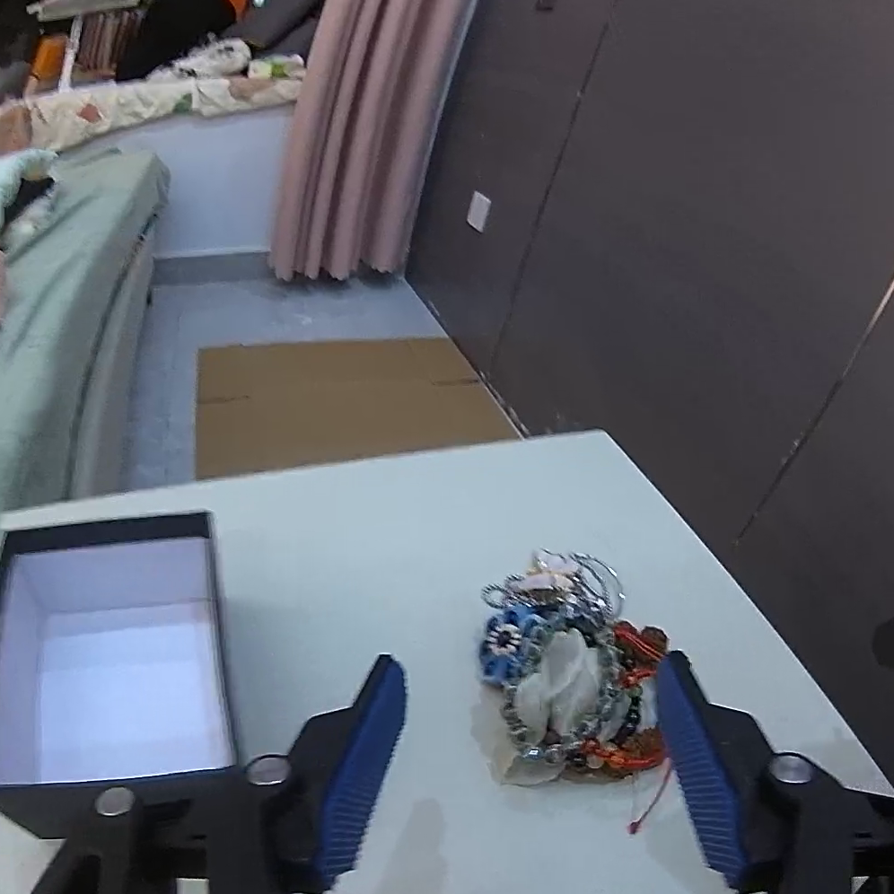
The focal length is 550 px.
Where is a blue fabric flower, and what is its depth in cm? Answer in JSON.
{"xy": [499, 656], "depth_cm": 25.3}
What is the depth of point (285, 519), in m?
0.293
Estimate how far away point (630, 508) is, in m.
0.383
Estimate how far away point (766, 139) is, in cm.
58.5
